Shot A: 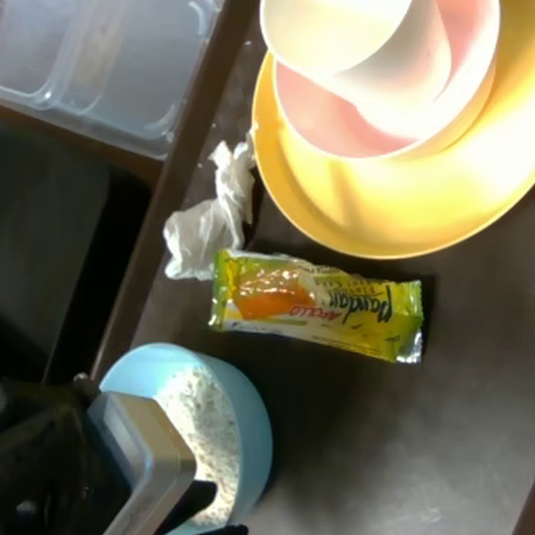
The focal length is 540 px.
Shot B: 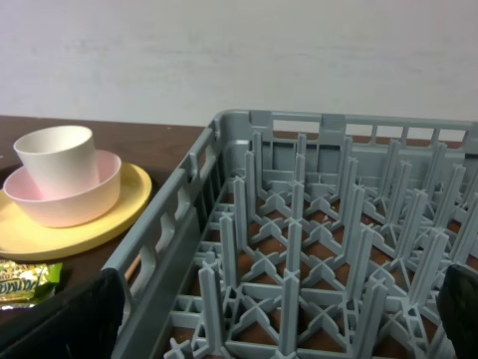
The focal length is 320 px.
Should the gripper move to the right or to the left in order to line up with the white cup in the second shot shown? Left.
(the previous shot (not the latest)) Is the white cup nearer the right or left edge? Right.
